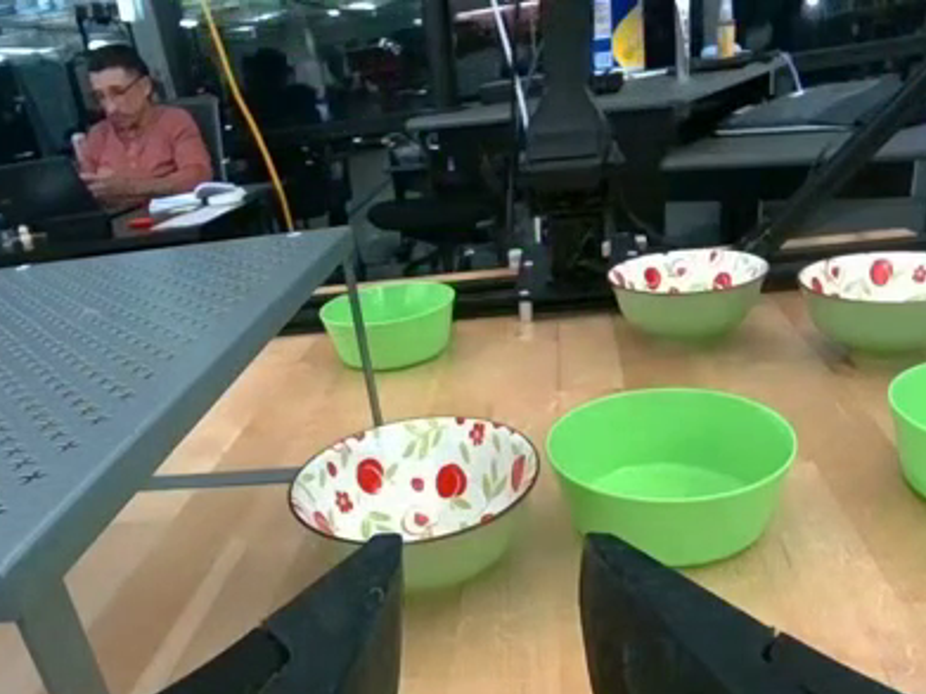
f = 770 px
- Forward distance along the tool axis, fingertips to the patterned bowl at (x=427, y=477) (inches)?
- 11.7 in
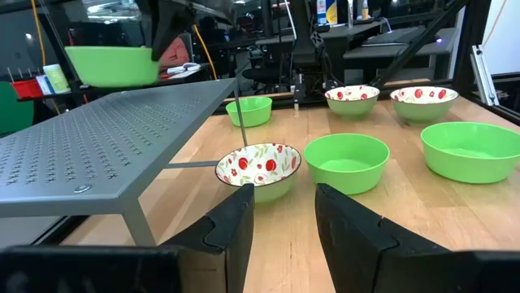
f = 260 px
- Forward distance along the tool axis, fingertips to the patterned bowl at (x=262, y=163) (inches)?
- 11.7 in
